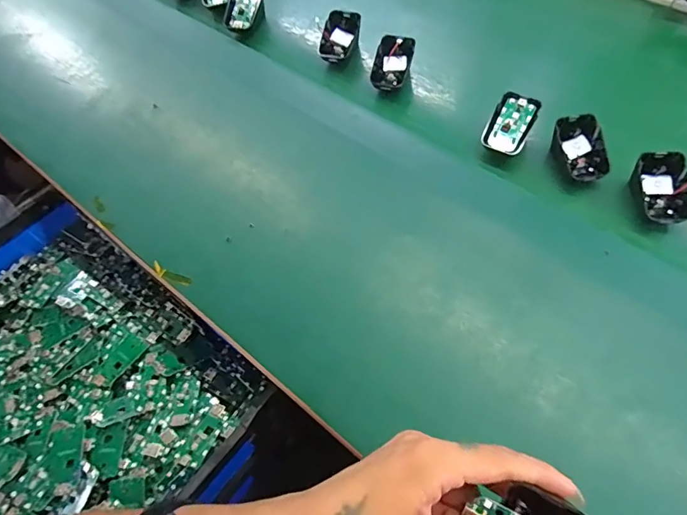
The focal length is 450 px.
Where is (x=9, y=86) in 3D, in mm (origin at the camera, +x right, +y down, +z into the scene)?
(-463, -237, 655)

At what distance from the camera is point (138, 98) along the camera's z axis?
591 millimetres

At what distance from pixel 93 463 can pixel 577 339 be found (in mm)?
476

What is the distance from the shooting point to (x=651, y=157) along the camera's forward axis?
40.8 cm

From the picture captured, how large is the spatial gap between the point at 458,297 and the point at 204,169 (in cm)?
31.8

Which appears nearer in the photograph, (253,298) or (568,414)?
(568,414)

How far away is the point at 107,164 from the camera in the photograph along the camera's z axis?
54.2 cm

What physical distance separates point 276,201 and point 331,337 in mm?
164

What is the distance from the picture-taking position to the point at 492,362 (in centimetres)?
36.6

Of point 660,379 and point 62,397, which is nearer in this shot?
point 660,379

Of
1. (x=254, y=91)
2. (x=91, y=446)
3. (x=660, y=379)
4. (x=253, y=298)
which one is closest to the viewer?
(x=660, y=379)

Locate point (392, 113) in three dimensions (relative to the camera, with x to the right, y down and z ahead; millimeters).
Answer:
(62, -177, 551)

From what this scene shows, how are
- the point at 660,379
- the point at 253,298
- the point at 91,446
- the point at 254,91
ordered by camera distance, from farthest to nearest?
the point at 254,91 → the point at 91,446 → the point at 253,298 → the point at 660,379

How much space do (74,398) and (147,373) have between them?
0.085 meters

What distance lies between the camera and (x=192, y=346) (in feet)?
1.732

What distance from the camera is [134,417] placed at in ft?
1.581

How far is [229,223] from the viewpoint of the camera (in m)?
0.470

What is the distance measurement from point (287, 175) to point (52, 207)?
1.166 feet

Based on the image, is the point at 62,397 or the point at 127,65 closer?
the point at 62,397

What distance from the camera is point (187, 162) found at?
0.528 m

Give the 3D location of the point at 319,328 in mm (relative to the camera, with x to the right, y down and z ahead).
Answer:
(-21, 64, 404)

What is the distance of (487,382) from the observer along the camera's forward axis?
1.178 feet

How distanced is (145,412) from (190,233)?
19.6cm
